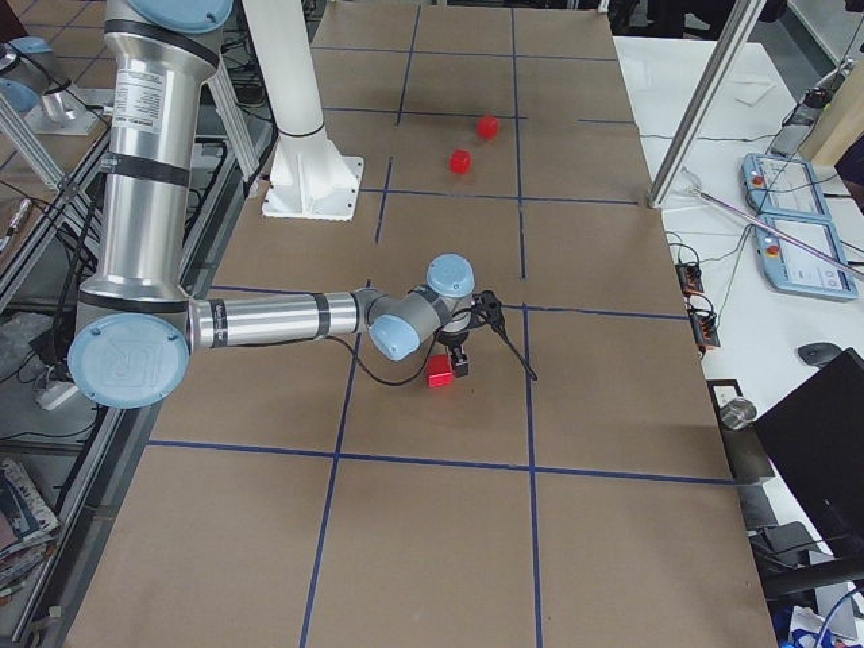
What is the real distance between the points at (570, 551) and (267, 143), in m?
1.240
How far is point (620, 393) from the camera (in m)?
1.104
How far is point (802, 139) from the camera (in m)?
1.680
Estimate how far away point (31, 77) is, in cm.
150.9
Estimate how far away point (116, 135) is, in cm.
55.1
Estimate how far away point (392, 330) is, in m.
0.777
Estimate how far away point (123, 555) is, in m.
0.914
